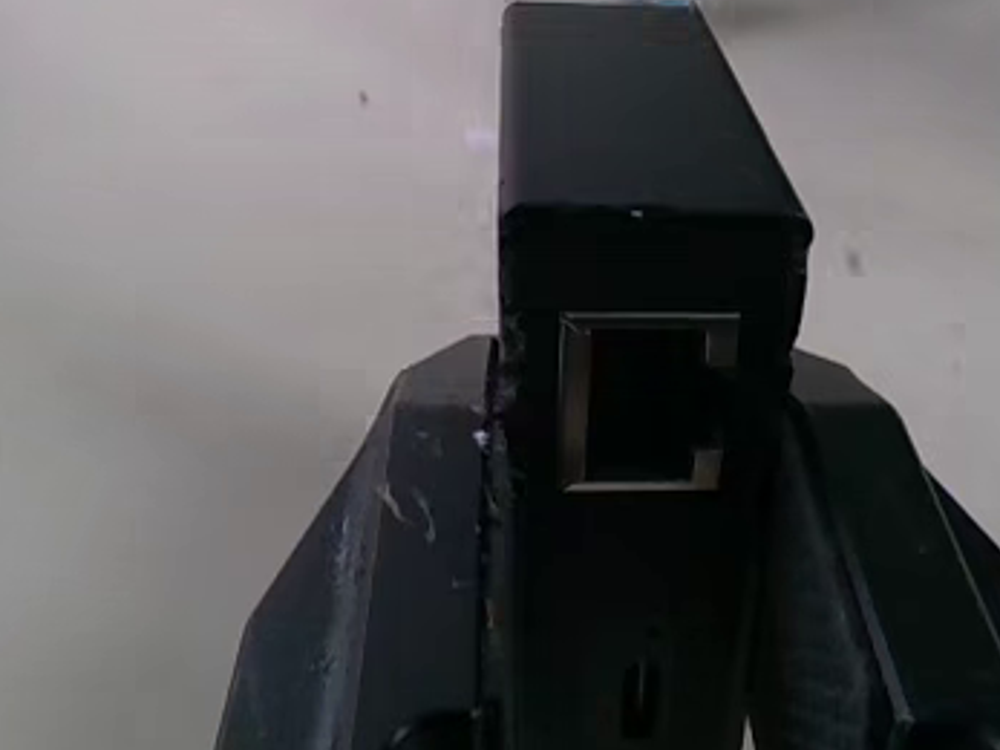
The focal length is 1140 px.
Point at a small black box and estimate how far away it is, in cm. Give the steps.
Pixel: (655, 232)
Edge pixels: (500, 411), (779, 411)
Size in pixels = 779 - 500 = 279 px
True size ≈ 1.9 cm
Distance = focal length × true size / size in pixels = 1140 × 1.9 / 279 = 7.8 cm
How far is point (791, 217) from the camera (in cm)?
7.3
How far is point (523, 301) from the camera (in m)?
0.075
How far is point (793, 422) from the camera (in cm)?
7.9
